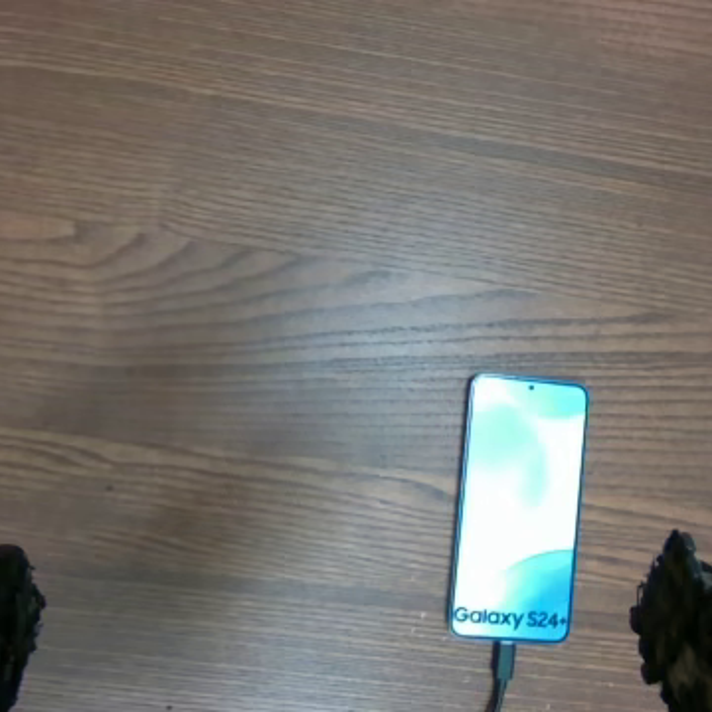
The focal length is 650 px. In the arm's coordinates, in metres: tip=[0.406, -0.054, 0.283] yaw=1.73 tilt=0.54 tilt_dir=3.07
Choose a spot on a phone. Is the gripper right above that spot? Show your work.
Phone: pixel (513, 584)
Going straight down, the gripper lands at: (279, 448)
Gap right in the image ~ 0.142 m
Gap up in the image ~ -0.082 m
Image right, in the arm's axes = (cos(yaw), sin(yaw)) = (cos(1.73), sin(1.73)) = (-0.159, 0.987)
Image up, in the arm's axes = (-sin(yaw), cos(yaw)) = (-0.987, -0.159)
Move = gap right * image right + gap up * image up = 0.142 * (-0.159, 0.987) + (-0.082) * (-0.987, -0.159) = (0.058, 0.153) m
Goal = tip + move = (0.406, -0.054) + (0.058, 0.153) = (0.464, 0.099) m
Length of the move = sqrt(0.058**2 + 0.153**2) = 0.164 m
Lined up (within 0.02 m)? 0.164 >= 0.02, so no
